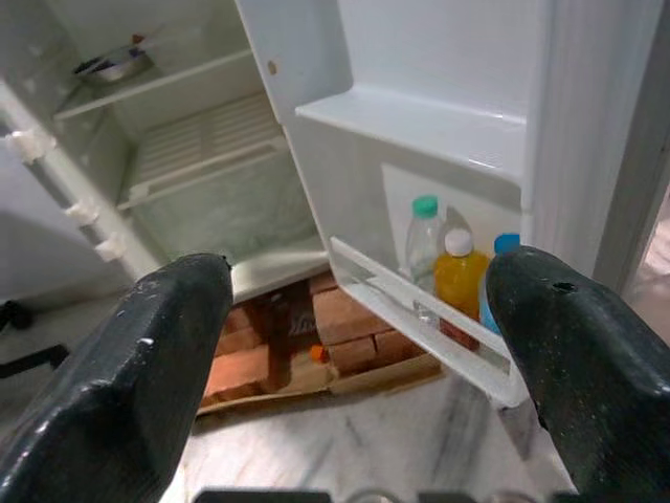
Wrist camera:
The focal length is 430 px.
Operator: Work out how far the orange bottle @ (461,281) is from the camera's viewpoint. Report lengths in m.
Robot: Depth: 0.483 m.
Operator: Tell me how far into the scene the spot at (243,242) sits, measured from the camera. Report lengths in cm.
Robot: The depth is 88.9 cm.
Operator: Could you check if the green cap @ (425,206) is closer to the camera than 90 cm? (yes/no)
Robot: yes
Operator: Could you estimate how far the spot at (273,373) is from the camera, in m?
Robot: I'd say 0.932 m.
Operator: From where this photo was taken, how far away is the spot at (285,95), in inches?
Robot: Somewhere near 19.9 in.
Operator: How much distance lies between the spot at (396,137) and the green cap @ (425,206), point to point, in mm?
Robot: The distance is about 108 mm.
